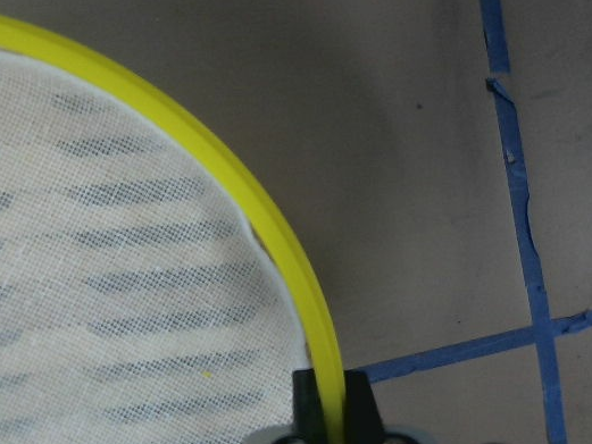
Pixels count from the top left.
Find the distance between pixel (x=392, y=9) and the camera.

~0.247 meters.

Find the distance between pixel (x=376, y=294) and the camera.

~0.265 meters.

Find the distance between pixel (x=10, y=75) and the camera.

~0.146 meters.

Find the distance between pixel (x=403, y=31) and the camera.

~0.249 meters.

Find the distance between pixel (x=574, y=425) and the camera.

~0.286 meters.

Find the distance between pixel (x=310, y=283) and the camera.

~0.136 meters.

